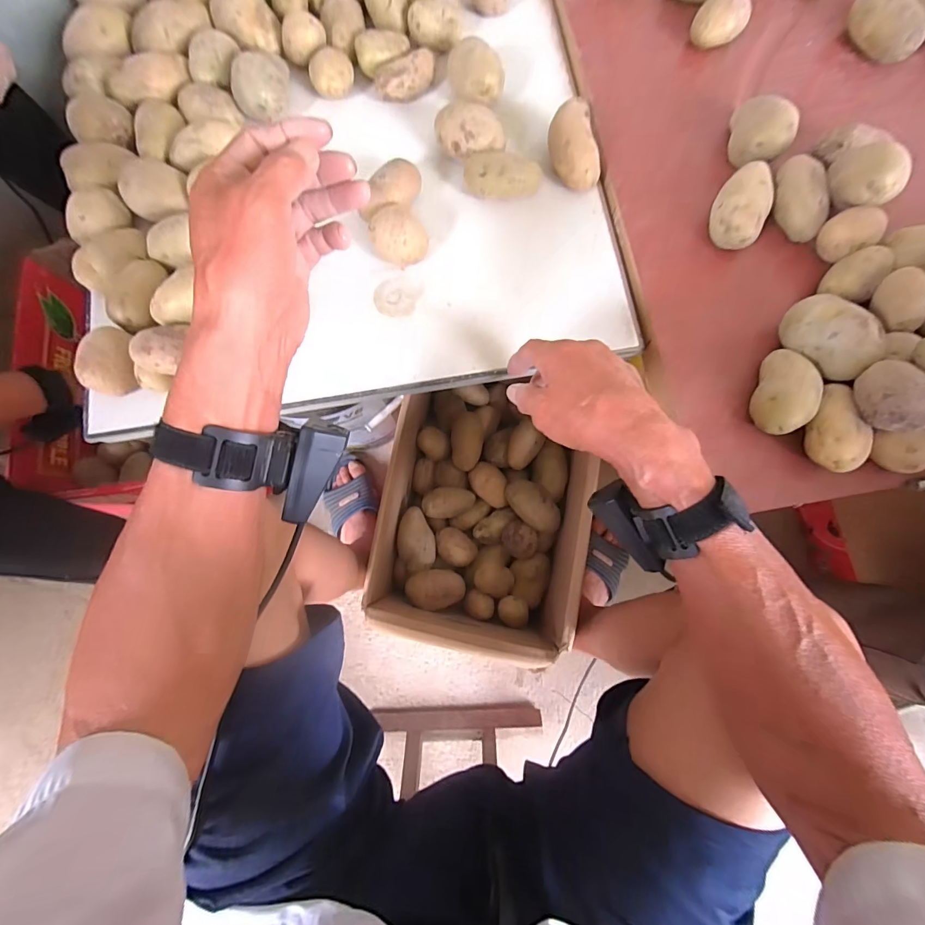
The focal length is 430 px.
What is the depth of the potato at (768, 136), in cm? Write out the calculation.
Edge pixels: (764, 95), (764, 161)
Real size ≈ 7.1 cm
Size in the image = 161 - 95 = 66 px
Distance from the camera = focal length * real size / size in the image = 430 * 7.1 / 66 = 46.3 cm
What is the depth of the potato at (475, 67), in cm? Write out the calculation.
Edge pixels: (476, 36), (476, 102)
Real size ≈ 7.5 cm
Size in the image = 102 - 36 = 66 px
Distance from the camera = focal length * real size / size in the image = 430 * 7.5 / 66 = 48.9 cm
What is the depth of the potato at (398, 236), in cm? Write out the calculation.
Edge pixels: (399, 204), (399, 267)
Real size ≈ 6.8 cm
Size in the image = 267 - 204 = 63 px
Distance from the camera = focal length * real size / size in the image = 430 * 6.8 / 63 = 46.4 cm
